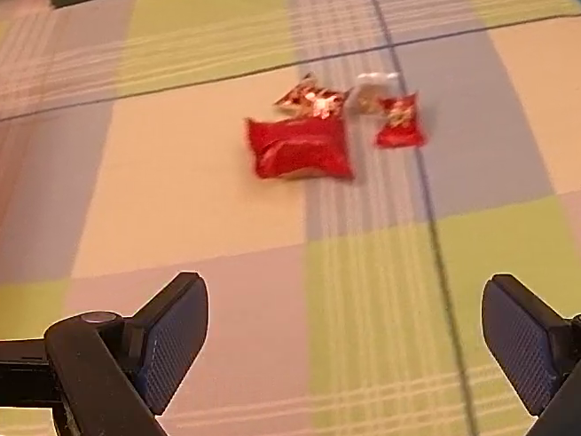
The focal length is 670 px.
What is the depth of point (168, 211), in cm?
40.7
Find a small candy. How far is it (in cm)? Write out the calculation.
Position in the image: (290, 148)
Endpoints: (253, 152), (347, 146)
Span in pixels = √((347 - 253)² + (152 - 146)²) = 94 px
Real span ≈ 5.7 cm
Depth = focal length · real span / span in pixels = 670 · 5.7 / 94 = 40.6 cm
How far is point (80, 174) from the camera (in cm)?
44.2
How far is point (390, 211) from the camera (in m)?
0.38
